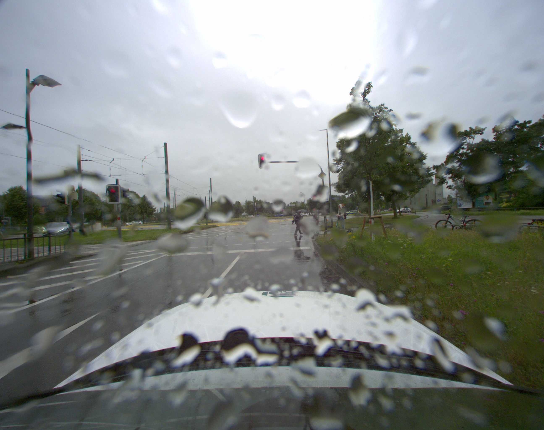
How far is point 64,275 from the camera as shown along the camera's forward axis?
214 inches

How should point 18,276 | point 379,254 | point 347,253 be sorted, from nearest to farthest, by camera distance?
point 379,254 → point 347,253 → point 18,276

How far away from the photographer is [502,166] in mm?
35308

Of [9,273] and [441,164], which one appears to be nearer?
[9,273]

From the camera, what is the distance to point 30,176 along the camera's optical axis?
6.85 meters

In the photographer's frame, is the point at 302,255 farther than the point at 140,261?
Yes

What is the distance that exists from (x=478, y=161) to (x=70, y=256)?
5562 centimetres

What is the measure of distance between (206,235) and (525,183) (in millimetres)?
44394

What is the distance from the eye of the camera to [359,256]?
5.02 meters

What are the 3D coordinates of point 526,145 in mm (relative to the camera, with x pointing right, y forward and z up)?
(40862, 33238, 11018)

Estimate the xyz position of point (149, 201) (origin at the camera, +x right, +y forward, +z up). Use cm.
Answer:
(-4877, 7846, 483)

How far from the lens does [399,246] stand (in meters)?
4.71

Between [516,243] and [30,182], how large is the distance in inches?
597

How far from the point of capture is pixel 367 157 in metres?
6.69

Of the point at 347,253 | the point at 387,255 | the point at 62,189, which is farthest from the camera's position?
the point at 62,189

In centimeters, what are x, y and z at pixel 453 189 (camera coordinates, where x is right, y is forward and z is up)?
(3530, 4054, 480)

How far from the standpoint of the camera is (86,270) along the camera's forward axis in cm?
585

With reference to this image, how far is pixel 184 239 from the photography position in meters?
13.4

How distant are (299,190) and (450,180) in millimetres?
31337

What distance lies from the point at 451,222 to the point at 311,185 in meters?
7.73

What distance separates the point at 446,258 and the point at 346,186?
62.3 feet

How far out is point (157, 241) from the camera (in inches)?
503

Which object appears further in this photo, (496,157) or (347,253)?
(496,157)
